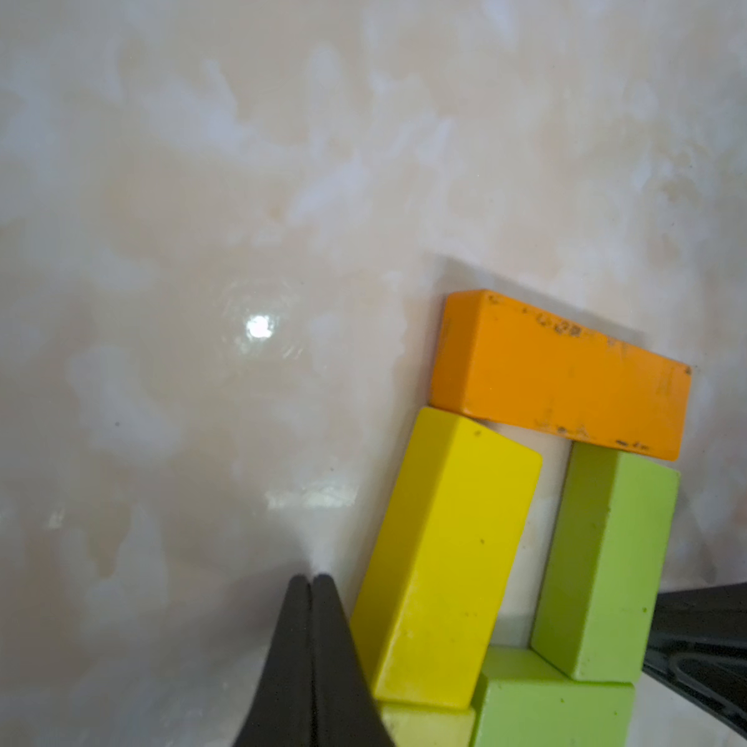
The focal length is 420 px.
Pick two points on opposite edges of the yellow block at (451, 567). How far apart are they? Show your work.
Actual size ≈ 3.3 cm
Opposite edges: (376, 544), (505, 584)
Size in the image = √((505 − 376)² + (584 − 544)²) = 135 px
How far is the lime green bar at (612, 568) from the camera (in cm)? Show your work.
Actual size ≈ 3.2 cm
Opposite edges: (549, 555), (659, 578)
Size in the image = √((659 − 549)² + (578 − 555)²) = 112 px
Distance from the camera = focal length × actual size / size in the image = 420 × 3.2 / 112 = 12.0 cm
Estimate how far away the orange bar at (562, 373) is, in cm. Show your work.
Actual size ≈ 2.7 cm
Opposite edges: (550, 432), (574, 322)
Size in the image = √((574 − 550)² + (432 − 322)²) = 113 px
Distance from the camera = focal length × actual size / size in the image = 420 × 2.7 / 113 = 10.0 cm
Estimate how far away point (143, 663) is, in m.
0.085
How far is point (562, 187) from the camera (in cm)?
12.4
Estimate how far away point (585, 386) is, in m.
0.111
